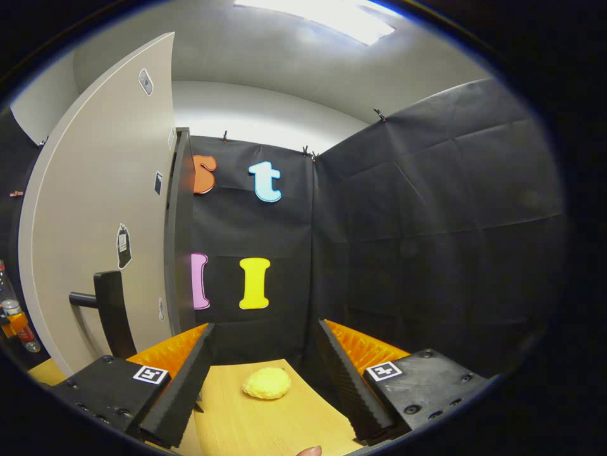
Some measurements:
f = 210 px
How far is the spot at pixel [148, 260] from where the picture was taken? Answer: It's roughly 22.7 centimetres from the lens.
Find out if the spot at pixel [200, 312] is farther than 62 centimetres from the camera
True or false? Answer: true
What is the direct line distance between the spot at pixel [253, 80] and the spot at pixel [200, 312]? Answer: I get 191.6 centimetres.
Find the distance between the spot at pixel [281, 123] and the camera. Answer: It's 123.2 centimetres away.
